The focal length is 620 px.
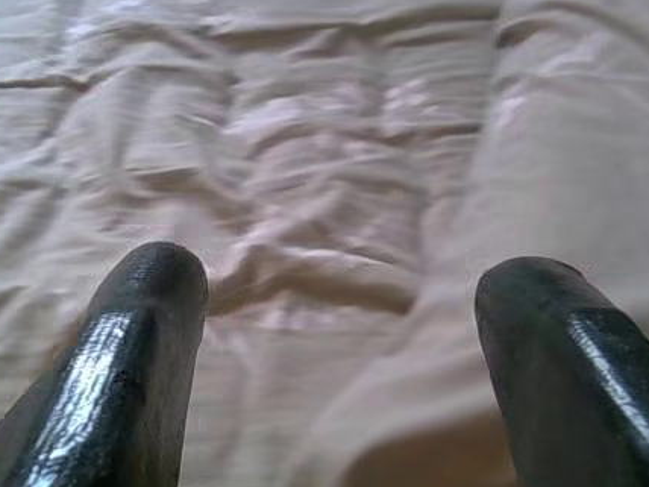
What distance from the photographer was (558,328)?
0.255 ft

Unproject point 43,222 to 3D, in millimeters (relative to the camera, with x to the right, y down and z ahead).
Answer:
(-204, -15, 437)

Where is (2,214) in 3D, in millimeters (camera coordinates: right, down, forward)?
(-236, -21, 439)

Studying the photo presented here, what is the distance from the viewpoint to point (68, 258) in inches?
16.44

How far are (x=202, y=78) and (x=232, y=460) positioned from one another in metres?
0.361

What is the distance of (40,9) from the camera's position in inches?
24.06

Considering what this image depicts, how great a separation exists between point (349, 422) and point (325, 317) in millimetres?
122

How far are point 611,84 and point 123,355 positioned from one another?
0.432 m

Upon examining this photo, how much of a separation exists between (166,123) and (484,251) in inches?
11.75

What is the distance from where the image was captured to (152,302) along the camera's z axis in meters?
0.077

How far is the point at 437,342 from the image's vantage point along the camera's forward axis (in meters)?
0.321

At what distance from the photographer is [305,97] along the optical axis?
1.846 ft

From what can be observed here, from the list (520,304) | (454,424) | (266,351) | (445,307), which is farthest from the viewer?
(266,351)

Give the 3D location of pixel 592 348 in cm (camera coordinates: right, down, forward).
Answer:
(3.1, 1.2, 7.1)

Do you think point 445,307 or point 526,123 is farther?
point 526,123

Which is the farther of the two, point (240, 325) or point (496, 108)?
point (496, 108)

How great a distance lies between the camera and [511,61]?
0.513 meters

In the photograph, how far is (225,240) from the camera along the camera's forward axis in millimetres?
440

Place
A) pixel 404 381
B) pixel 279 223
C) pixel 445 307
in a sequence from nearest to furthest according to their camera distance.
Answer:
1. pixel 404 381
2. pixel 445 307
3. pixel 279 223

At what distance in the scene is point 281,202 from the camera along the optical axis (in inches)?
18.50

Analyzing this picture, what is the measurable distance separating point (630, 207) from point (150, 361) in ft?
1.083

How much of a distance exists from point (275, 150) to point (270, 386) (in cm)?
21.5

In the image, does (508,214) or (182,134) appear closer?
(508,214)
